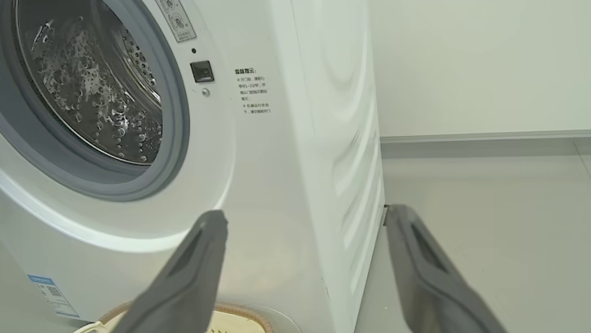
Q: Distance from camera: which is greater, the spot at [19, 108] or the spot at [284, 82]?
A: spot at [19, 108]
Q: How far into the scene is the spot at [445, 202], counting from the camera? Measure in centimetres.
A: 94.0
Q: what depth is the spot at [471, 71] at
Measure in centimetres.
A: 95.0
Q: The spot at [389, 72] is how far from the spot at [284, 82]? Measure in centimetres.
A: 67.2
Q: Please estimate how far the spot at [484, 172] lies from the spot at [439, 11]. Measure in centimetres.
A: 41.5
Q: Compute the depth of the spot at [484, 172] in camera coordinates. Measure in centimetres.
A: 101.3
